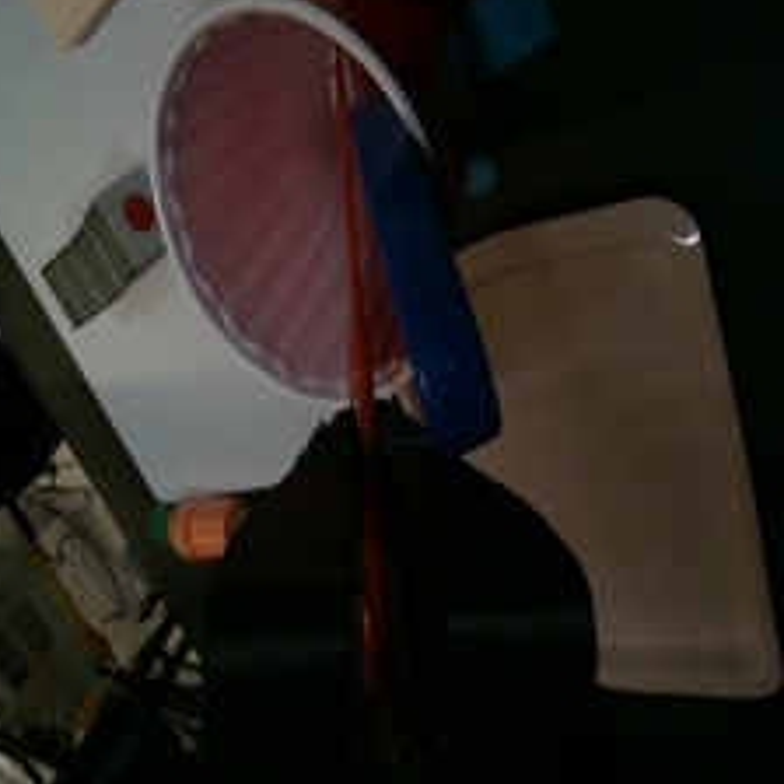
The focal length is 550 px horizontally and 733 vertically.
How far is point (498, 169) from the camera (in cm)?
24.0
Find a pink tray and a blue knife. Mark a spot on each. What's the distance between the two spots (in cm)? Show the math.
Pink tray: pixel (642, 449), depth ≈ 26.4 cm
Blue knife: pixel (418, 274), depth ≈ 11.2 cm
Gap across the image ≈ 13.8 cm
Depth gap = 26.4 − 11.2 = 15.2 cm
Total distance = √(gap across the image² + depth gap²) = √(13.8² + 15.2²) = 20.5 cm
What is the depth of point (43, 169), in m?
0.379
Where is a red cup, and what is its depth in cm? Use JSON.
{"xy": [253, 204], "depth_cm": 21.5}
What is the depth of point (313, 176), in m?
0.231
